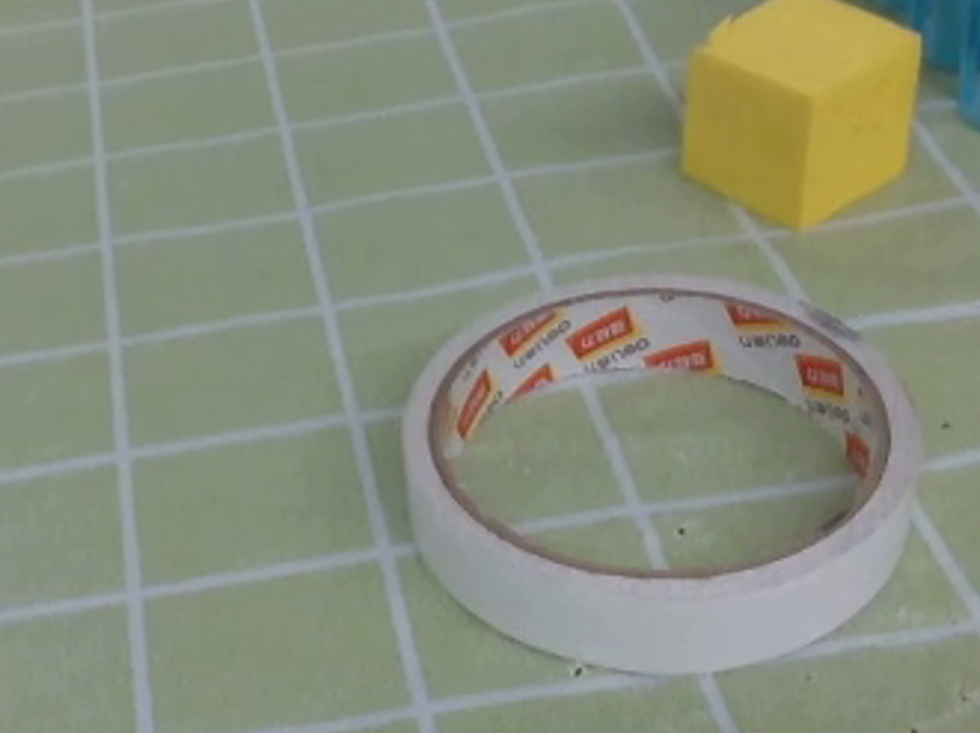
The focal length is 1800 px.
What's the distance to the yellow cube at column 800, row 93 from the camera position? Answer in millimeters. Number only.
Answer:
385
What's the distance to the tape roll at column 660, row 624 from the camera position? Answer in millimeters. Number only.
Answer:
307
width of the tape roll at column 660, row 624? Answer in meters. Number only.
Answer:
0.089
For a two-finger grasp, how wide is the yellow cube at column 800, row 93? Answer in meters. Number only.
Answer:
0.053
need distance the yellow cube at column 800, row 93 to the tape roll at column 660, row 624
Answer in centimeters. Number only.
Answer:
14.0
